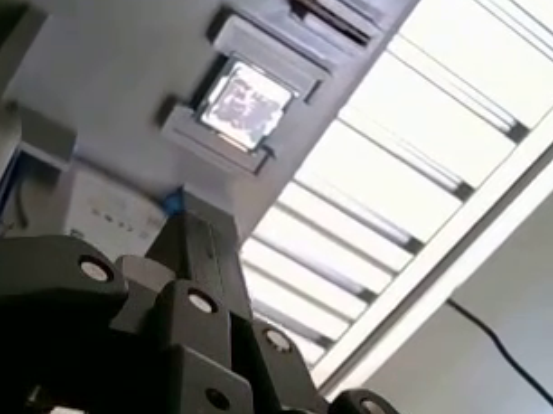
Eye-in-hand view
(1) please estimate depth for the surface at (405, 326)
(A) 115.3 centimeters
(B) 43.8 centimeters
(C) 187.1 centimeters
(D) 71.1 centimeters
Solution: (B) 43.8 centimeters
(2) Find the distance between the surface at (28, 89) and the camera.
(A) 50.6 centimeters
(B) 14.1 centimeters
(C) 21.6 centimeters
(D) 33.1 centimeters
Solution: (D) 33.1 centimeters
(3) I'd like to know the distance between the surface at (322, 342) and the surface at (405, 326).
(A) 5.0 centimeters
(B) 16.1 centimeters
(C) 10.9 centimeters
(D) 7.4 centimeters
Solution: (A) 5.0 centimeters
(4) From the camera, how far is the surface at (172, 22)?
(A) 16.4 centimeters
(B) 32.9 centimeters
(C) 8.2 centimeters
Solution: (B) 32.9 centimeters
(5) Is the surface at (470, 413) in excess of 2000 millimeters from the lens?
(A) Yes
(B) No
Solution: (B) No
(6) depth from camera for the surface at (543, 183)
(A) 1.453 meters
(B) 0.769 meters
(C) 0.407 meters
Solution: (C) 0.407 meters
